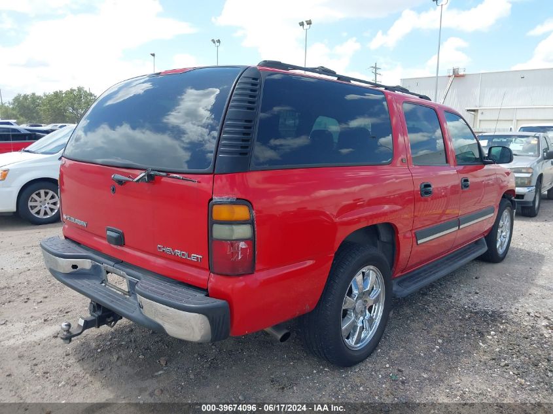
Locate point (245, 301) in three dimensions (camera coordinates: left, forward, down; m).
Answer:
(0.16, 2.12, 0.49)

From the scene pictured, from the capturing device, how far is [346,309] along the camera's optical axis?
2.84 meters

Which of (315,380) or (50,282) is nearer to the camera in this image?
(315,380)

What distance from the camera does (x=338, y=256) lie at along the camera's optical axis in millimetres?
2727

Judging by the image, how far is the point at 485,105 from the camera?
44.8m

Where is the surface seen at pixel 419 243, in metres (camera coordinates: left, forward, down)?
(-1.19, 3.42, 0.31)

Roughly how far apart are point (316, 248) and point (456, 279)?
2958 mm

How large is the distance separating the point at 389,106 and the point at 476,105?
157 ft

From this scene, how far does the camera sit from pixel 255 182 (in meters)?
2.13

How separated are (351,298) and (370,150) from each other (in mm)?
1056

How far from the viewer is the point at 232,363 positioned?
289cm

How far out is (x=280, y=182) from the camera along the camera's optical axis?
2.22 m

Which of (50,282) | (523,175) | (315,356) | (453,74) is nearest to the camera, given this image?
(315,356)

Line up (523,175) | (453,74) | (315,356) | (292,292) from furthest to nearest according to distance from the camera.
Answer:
(453,74) > (523,175) > (315,356) > (292,292)

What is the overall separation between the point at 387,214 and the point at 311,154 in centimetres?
82

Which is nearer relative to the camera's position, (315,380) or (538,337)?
(315,380)

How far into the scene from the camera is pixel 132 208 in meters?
2.46

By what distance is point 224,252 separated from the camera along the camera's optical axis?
2098mm

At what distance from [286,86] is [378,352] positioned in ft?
6.73

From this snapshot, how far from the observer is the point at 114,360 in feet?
9.57

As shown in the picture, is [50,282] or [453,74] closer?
[50,282]

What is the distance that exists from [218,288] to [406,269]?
200cm

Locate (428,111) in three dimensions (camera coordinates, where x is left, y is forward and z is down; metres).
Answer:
(-1.41, 3.81, -0.89)
